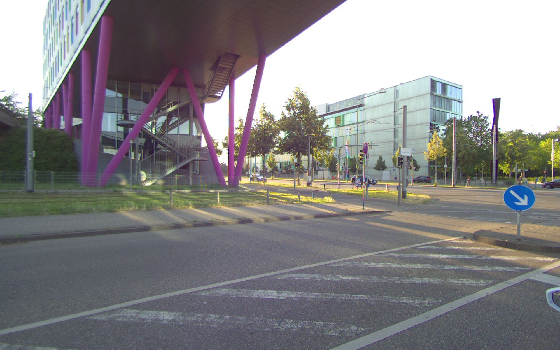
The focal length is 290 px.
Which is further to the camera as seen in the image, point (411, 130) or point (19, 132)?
point (411, 130)

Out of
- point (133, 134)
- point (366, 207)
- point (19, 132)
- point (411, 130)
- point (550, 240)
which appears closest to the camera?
point (550, 240)

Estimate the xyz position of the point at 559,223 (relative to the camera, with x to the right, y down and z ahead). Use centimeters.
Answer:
(924, 149, 955)

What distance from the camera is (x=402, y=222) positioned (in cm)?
986

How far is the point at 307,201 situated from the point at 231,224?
23.4 feet

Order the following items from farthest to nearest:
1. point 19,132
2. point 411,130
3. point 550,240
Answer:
point 411,130 → point 19,132 → point 550,240

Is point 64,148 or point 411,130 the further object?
point 411,130

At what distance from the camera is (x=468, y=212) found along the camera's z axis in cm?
1286

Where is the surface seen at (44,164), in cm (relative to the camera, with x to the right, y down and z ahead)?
(-2311, -121, 2794)

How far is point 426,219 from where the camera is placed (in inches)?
423

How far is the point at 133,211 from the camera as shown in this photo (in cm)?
1060

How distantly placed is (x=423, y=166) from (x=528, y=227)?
2874 inches

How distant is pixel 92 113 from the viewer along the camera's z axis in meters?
22.4

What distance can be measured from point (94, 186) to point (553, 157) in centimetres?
9697

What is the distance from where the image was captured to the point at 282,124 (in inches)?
1478

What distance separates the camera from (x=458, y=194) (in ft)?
74.8

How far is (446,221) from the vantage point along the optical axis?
10269 mm

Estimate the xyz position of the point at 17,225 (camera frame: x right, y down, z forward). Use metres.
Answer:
(-7.22, 1.27, 7.85)

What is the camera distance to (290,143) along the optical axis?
39229 mm

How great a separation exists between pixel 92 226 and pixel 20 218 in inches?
108

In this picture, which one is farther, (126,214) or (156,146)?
(156,146)

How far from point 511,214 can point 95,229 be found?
15.2m

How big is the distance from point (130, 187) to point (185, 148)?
8.59m
